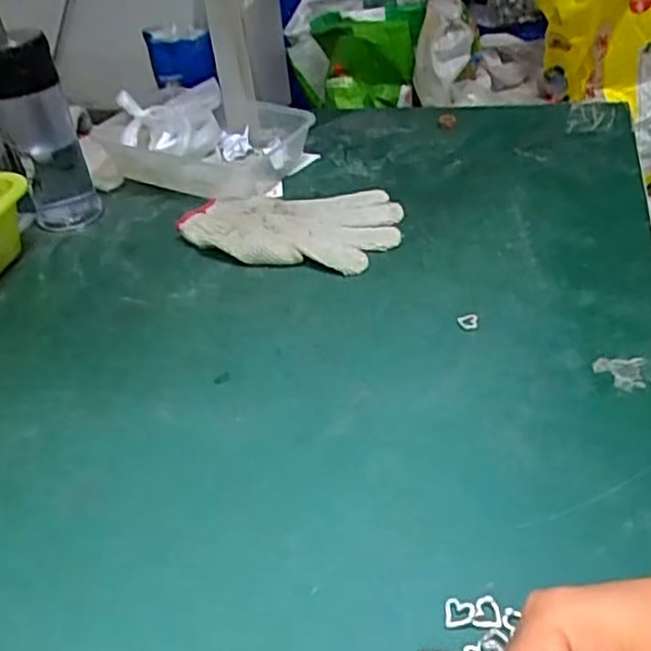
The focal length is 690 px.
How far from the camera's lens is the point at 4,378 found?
540mm

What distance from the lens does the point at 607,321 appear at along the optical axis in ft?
1.634

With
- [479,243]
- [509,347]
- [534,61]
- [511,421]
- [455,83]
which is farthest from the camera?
[534,61]

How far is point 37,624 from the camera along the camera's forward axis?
36.5 cm

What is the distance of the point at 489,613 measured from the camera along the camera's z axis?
1.105 ft

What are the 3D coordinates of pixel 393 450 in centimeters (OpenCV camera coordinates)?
(4.3, 7.9, 43.5)

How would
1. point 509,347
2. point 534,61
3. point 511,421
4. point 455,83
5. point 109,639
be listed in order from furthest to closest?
point 534,61, point 455,83, point 509,347, point 511,421, point 109,639

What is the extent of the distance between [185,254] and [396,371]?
26.7 centimetres

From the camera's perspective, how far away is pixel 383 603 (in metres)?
0.350

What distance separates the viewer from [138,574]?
381 mm

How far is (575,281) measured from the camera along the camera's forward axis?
21.58 inches

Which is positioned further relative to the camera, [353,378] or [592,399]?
[353,378]

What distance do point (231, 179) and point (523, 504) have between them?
49.6 cm

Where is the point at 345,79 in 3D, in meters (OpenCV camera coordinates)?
(0.054, -0.676, 1.893)

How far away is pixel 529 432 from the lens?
429 mm

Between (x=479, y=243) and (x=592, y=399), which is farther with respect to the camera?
(x=479, y=243)

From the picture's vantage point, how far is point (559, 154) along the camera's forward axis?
735mm

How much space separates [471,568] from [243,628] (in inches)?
4.75

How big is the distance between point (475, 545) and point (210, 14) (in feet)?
2.025

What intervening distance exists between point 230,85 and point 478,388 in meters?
0.492

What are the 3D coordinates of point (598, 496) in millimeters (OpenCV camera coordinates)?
(152, 96, 385)

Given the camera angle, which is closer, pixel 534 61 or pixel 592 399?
pixel 592 399

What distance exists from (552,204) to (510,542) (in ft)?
1.224
